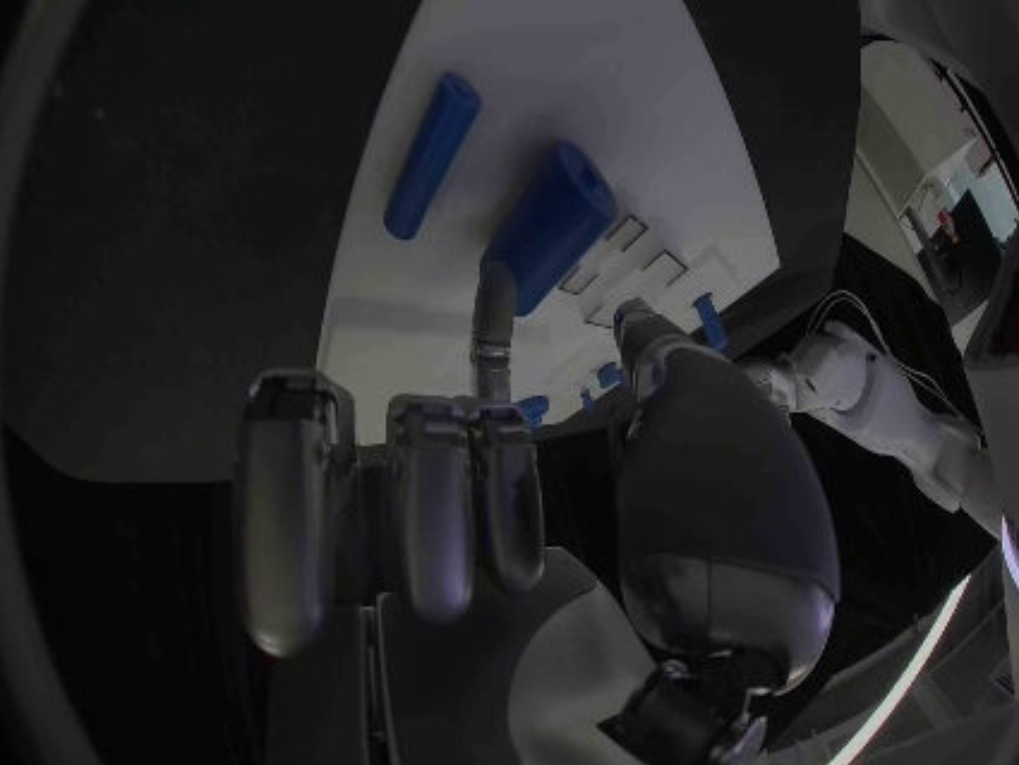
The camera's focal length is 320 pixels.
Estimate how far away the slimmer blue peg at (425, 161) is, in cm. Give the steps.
Actual span: about 5.0 cm
Endpoints: (391, 230), (466, 80)
Apparent span = sqrt((466 - 391)^2 + (230 - 80)^2) = 168 px
Distance from the camera = focal length * actual span / apparent span = 320 * 5.0 / 168 = 9.5 cm
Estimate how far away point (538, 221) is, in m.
0.12
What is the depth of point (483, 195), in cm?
12.9
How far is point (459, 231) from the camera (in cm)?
14.0
